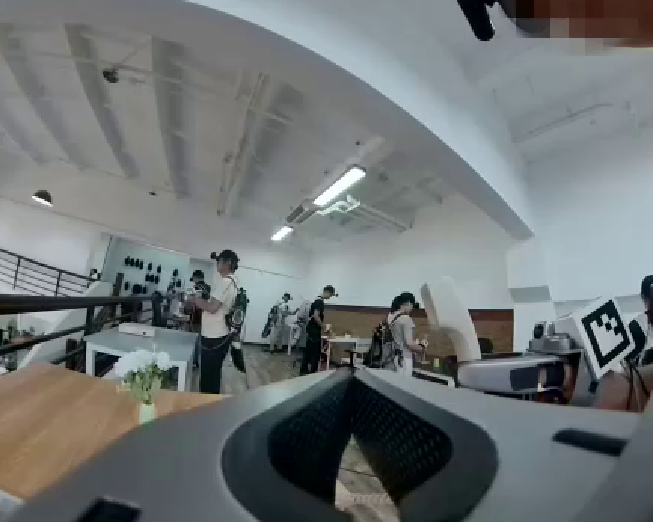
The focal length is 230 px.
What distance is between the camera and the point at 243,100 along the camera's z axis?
2.272 metres

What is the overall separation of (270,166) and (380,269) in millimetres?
2695

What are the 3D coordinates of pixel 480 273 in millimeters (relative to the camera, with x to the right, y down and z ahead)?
(1961, 167, 2538)

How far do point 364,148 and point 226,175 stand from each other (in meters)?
2.660

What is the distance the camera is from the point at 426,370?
2.280m

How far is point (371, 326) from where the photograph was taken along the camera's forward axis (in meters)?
4.052

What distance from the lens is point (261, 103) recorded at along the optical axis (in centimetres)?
229.6

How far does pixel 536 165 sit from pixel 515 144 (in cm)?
43.2

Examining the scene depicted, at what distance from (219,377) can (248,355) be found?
2.811m

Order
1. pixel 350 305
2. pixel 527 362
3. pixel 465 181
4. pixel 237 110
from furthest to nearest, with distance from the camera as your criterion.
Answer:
pixel 350 305
pixel 237 110
pixel 465 181
pixel 527 362

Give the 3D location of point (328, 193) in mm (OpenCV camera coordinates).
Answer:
(15, -960, 3171)

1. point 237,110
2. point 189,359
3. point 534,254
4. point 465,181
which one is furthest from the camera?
point 237,110

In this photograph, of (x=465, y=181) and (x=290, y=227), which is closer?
(x=465, y=181)

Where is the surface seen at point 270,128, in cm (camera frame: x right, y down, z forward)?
(-74.6, -171.1, 269.9)

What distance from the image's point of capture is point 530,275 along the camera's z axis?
1.754 metres

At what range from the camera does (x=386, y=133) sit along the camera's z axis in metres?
1.054

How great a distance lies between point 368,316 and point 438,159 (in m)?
3.437

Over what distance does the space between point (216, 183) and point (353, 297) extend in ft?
12.845

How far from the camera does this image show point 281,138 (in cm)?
300.9

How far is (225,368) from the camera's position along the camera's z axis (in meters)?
3.520

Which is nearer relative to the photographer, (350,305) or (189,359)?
(189,359)

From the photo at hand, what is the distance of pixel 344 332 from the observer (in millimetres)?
4672
